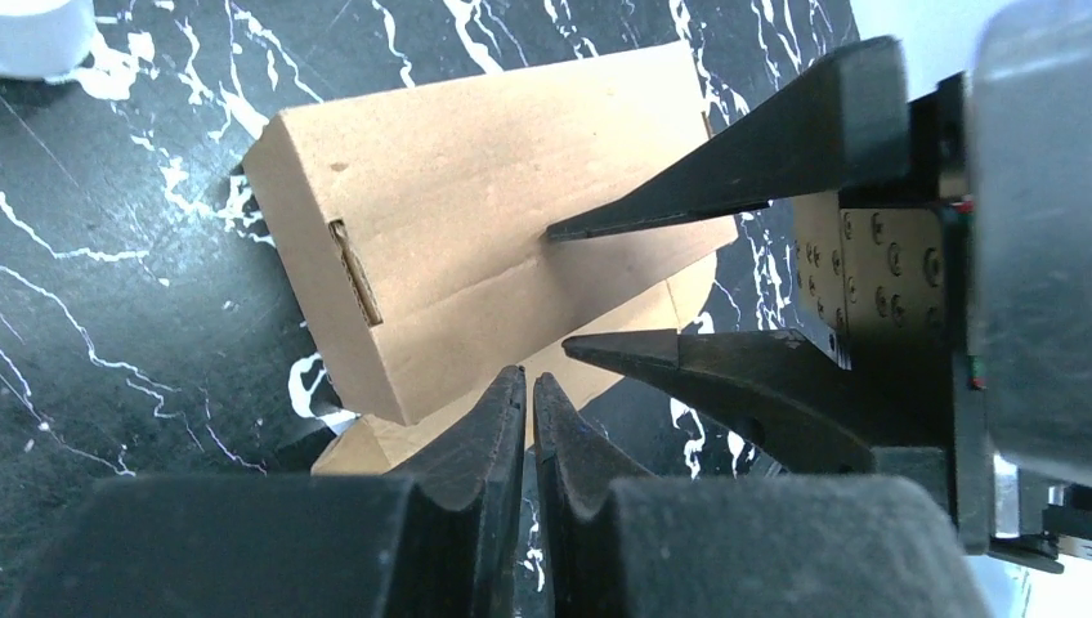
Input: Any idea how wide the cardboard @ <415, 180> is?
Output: 8.9 centimeters
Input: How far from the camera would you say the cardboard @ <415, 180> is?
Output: 16.1 centimeters
